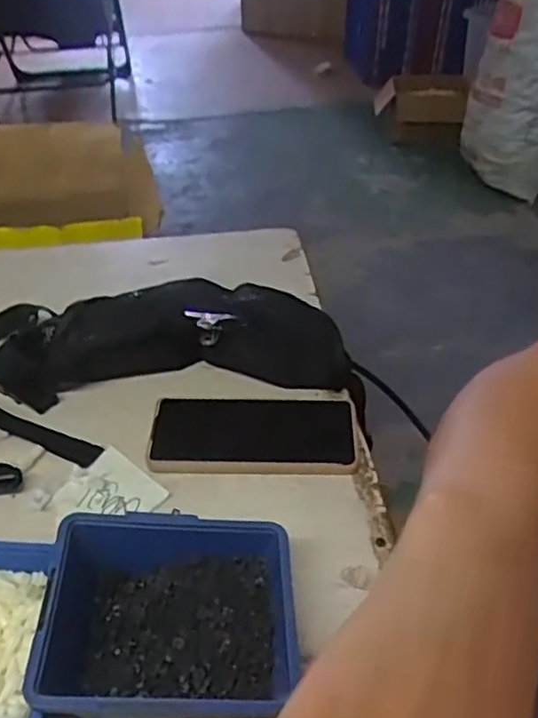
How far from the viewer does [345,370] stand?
0.58 meters

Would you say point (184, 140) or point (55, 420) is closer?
point (55, 420)

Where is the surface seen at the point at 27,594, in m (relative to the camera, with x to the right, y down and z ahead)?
(-0.146, 0.142, 0.381)

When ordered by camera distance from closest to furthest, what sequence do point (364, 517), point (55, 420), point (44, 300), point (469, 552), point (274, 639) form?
point (469, 552), point (274, 639), point (364, 517), point (55, 420), point (44, 300)

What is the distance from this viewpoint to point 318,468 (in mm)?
499

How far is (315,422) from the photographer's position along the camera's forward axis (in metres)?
0.54

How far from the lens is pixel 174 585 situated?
39.6 cm

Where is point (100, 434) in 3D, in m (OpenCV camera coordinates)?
(-0.139, 0.063, 0.536)

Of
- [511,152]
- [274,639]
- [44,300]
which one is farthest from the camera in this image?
[511,152]

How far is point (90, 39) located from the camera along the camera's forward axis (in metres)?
2.07

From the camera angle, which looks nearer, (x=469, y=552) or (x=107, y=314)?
(x=469, y=552)

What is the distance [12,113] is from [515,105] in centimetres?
164.7

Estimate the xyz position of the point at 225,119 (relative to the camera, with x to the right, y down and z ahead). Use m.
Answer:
(-0.161, -0.870, 2.543)

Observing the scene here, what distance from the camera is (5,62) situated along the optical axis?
217.6 centimetres

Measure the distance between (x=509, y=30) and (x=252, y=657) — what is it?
2110mm

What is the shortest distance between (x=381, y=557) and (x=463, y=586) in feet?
0.83

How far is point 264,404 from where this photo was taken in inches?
21.64

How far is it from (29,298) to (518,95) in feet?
6.70

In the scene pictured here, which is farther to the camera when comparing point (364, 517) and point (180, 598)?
point (364, 517)

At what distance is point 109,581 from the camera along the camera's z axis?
0.40 meters

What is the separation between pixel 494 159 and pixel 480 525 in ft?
7.69

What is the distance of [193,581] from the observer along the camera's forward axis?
397mm

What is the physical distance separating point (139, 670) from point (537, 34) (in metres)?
2.39
